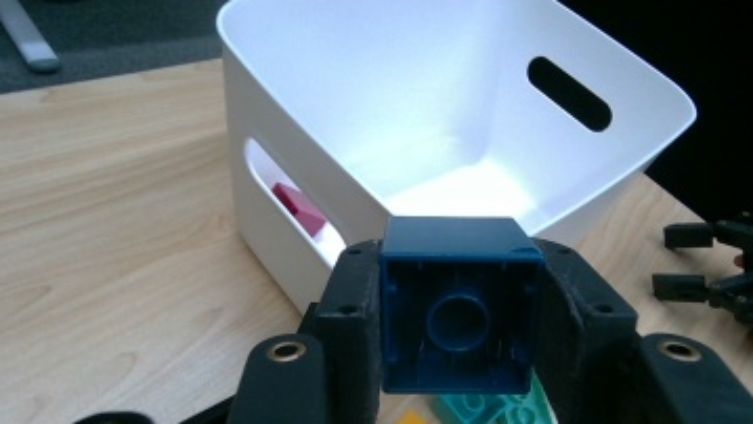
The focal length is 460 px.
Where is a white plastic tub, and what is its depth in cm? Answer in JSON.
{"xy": [391, 116], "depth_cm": 36.8}
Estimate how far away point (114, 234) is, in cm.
28.7
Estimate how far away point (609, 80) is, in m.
0.33
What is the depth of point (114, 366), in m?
0.24
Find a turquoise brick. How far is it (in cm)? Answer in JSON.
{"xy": [468, 412], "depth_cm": 26.0}
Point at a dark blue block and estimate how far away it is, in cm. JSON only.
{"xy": [487, 288], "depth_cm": 9.5}
